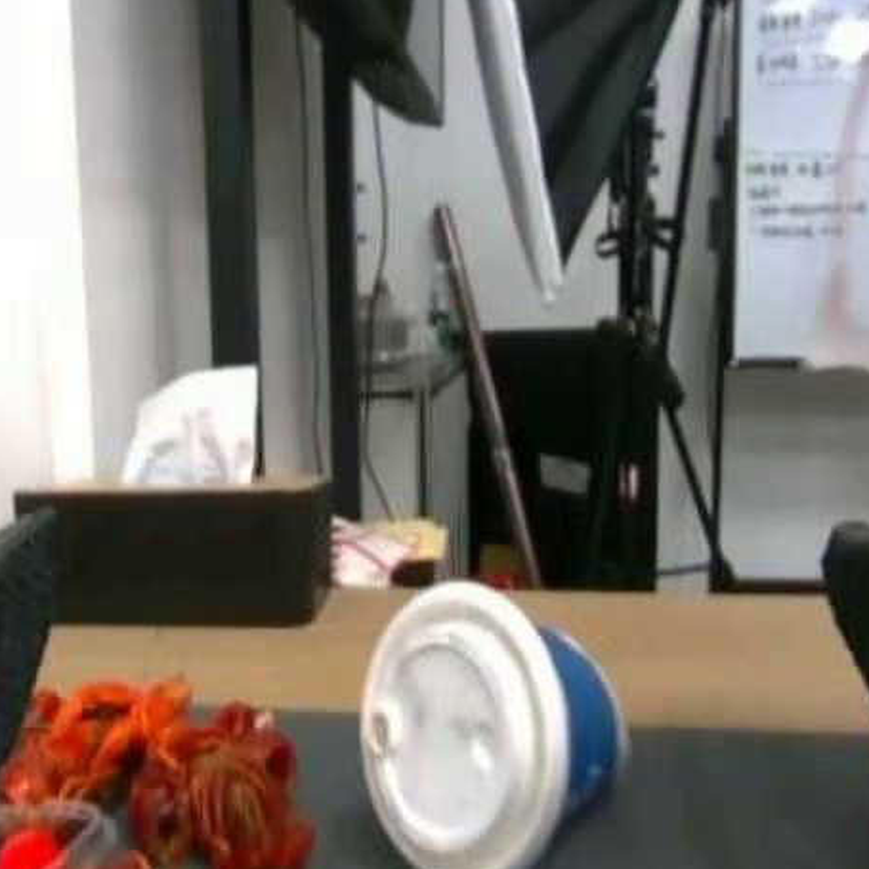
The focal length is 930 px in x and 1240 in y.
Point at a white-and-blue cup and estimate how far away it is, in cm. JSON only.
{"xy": [493, 740], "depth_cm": 34.6}
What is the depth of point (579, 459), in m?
2.56
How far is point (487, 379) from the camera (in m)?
2.57
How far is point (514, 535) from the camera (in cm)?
269.3
